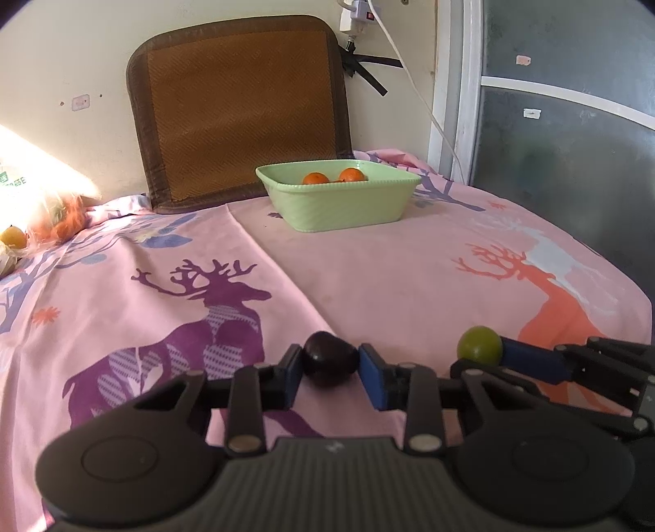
Looking through the camera, the pink cloth is about 10.2 inches away.
Looking through the camera, the dark plum is about 5.6 inches away.
Width-wise, the dark plum comes in at 1.1 inches.
In the real scene, the dark plum at x=328, y=364 and the pink cloth at x=368, y=266 are separated by 5.1 inches, point to point.
